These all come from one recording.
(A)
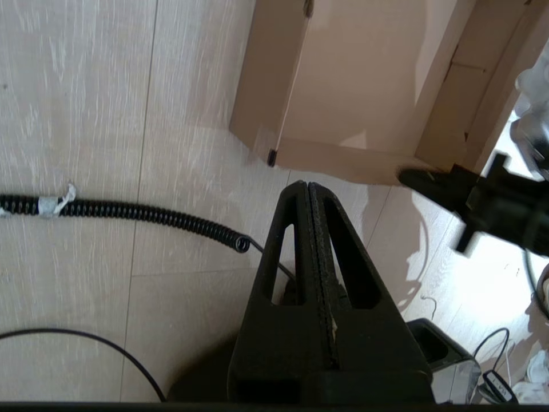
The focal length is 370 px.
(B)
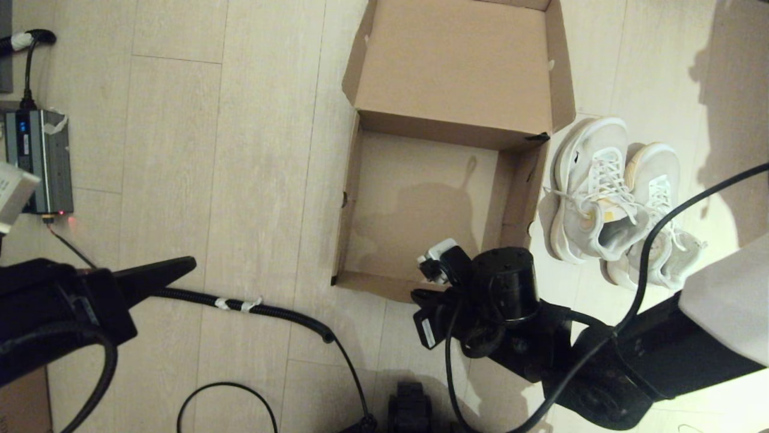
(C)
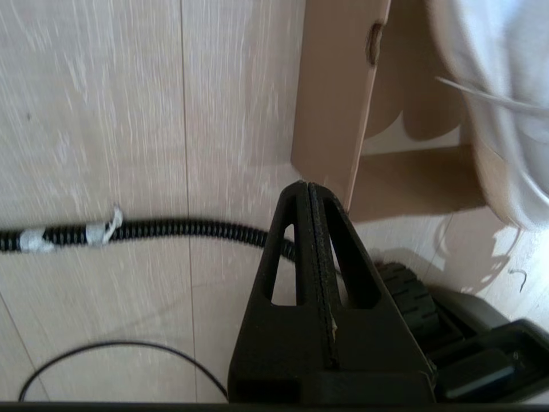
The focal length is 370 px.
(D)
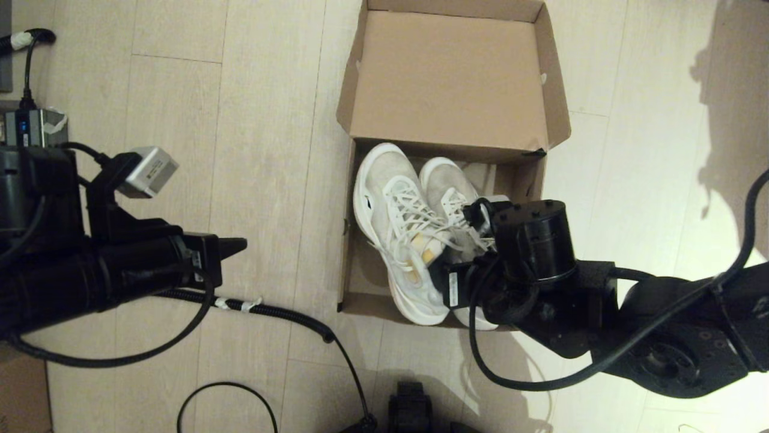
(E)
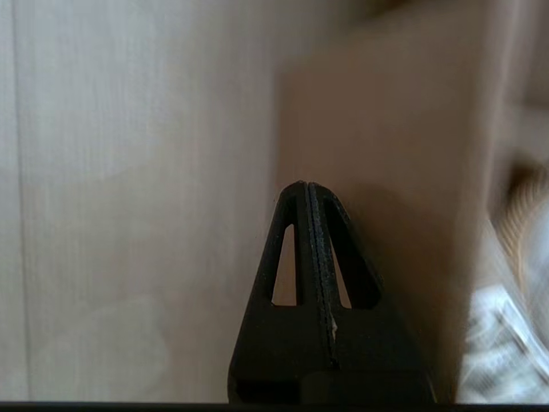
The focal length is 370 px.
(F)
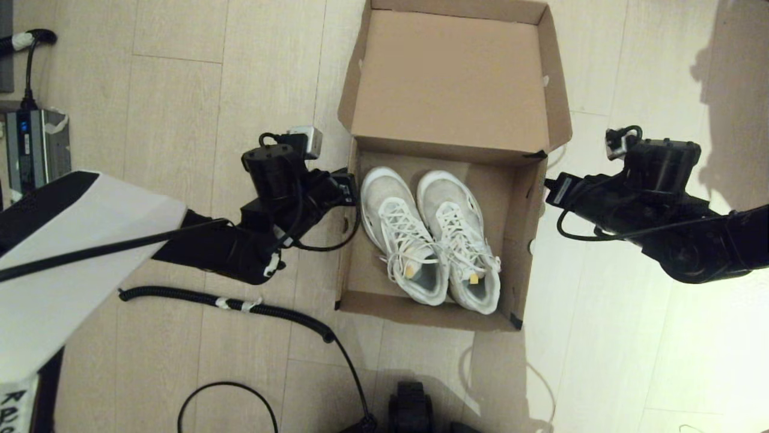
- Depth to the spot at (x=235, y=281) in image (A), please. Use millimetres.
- about 595 mm
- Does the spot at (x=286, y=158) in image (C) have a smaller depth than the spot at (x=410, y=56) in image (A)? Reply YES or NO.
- YES
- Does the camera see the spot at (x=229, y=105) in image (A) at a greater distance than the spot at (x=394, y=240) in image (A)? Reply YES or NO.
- NO
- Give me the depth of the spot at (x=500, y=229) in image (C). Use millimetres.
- about 648 mm
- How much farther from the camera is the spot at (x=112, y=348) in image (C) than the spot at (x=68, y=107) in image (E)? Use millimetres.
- 340 mm
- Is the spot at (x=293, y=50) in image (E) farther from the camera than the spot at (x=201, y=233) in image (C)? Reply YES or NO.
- NO
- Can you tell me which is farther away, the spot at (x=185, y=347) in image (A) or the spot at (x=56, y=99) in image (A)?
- the spot at (x=185, y=347) in image (A)
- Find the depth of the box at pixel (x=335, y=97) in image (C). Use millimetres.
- about 311 mm
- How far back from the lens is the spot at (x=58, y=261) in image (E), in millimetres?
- about 174 mm
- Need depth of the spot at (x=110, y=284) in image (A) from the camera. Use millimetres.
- about 505 mm
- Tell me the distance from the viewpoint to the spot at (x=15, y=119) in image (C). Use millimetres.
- about 318 mm
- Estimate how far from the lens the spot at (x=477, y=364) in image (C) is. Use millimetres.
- about 410 mm
